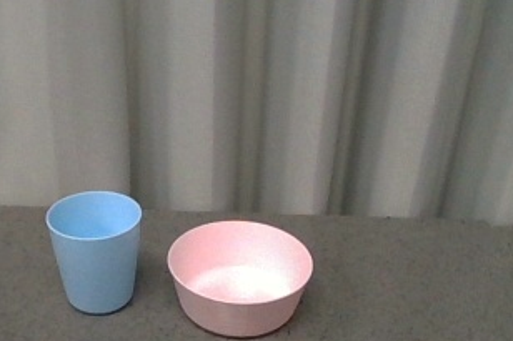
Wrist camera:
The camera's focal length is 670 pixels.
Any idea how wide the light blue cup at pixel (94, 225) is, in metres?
About 0.065 m
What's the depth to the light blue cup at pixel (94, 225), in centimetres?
About 58.7 cm
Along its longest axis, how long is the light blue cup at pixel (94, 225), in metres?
About 0.107 m
